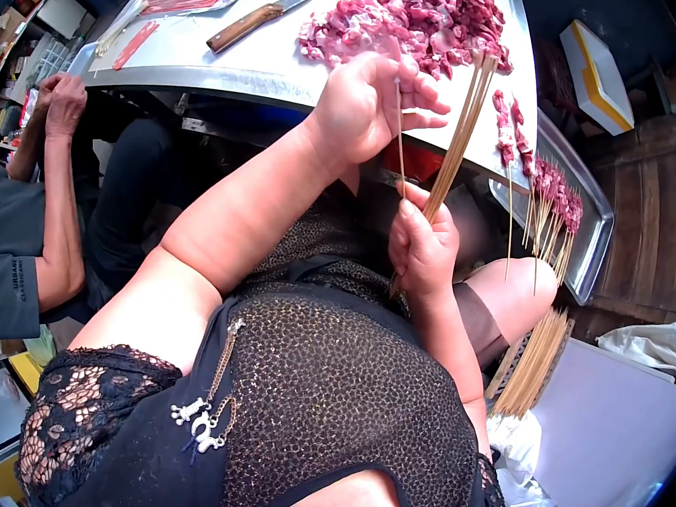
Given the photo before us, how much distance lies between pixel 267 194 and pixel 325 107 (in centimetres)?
8.9

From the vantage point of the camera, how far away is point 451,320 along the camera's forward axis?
286 mm

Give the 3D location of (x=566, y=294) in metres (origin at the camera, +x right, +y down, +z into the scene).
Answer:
(0.686, 0.132, 0.598)

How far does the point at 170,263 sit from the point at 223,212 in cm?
7.0

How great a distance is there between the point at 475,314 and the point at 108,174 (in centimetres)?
65.6

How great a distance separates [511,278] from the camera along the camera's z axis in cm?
36.5

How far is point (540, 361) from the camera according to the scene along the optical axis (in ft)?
1.868

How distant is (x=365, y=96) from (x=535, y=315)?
14.51 inches

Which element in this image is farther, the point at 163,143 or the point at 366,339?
the point at 163,143

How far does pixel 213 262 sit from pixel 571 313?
0.980 m

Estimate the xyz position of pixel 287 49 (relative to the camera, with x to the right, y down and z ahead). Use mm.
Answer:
(-64, -271, 286)

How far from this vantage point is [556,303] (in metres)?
0.583

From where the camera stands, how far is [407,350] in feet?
0.777

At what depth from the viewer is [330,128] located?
0.666ft

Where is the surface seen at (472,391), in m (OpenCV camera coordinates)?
(0.183, 0.186, 0.302)

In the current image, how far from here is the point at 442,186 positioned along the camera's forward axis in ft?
0.817

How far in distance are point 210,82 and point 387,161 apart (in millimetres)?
481

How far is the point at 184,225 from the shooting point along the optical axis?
22.5 centimetres

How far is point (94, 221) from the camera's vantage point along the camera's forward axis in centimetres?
37.2
